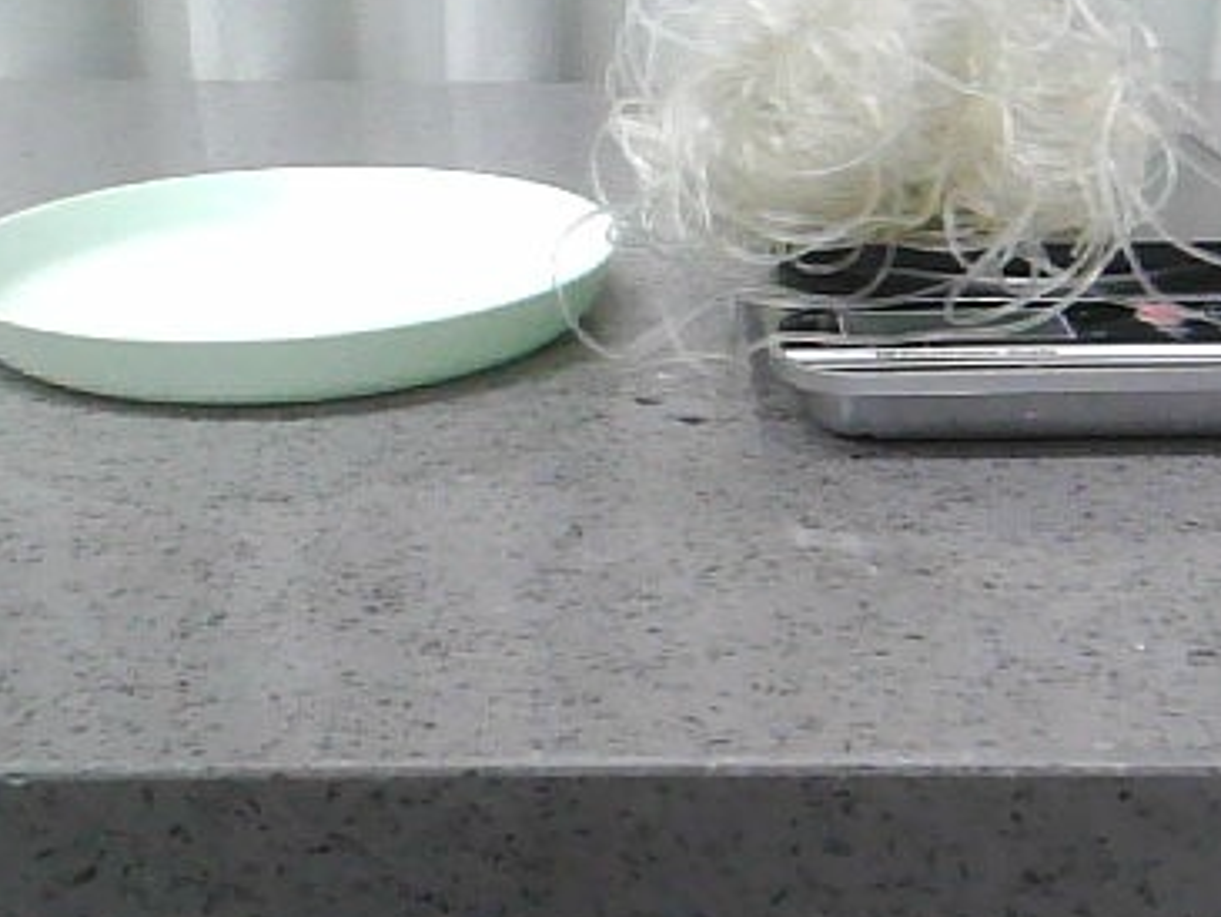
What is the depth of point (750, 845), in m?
0.262
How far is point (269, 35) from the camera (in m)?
0.843
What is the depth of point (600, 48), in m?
0.916
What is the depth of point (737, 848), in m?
0.262
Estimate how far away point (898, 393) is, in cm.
35.9
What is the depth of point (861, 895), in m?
0.265
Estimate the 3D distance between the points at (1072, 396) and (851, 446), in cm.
5.1
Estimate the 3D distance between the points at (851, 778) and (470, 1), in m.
0.668
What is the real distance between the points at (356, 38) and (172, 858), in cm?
73.7
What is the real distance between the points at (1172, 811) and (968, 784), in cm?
3.3
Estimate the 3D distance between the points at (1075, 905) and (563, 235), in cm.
30.9
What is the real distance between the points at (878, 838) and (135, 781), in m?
0.117
